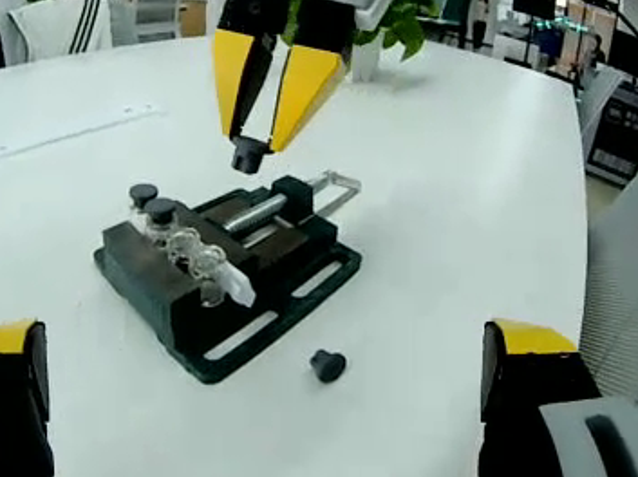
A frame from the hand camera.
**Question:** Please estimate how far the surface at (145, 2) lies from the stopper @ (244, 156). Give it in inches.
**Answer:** 110.9 in

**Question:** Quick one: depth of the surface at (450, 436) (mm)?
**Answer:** 180 mm

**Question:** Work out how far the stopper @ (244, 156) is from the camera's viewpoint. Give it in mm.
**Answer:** 160 mm

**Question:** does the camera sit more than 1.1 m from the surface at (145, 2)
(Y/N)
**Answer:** Y

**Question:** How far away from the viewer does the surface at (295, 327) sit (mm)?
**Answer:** 233 mm

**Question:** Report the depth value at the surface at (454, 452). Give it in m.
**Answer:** 0.172 m

